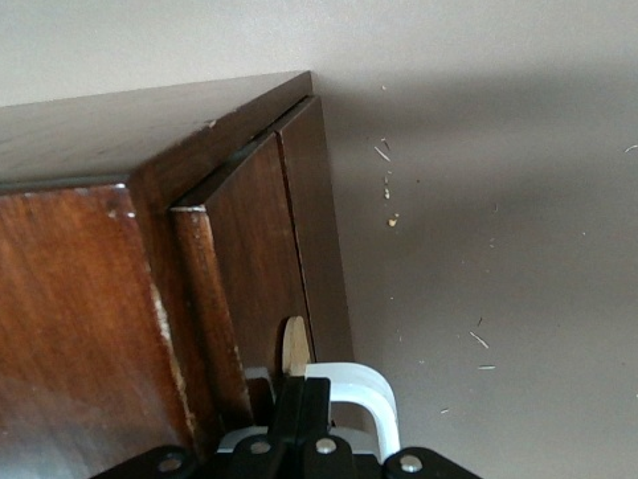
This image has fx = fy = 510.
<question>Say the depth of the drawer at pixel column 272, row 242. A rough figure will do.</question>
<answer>17 centimetres.</answer>
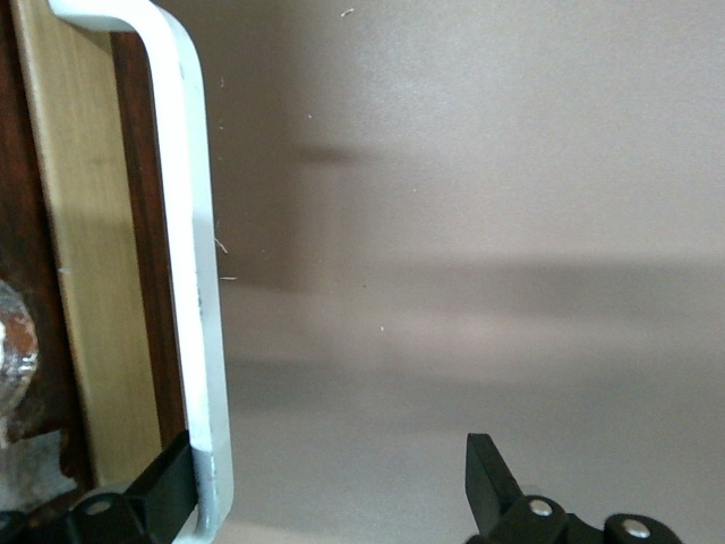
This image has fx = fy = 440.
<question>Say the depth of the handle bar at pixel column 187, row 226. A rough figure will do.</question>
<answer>12 centimetres.</answer>
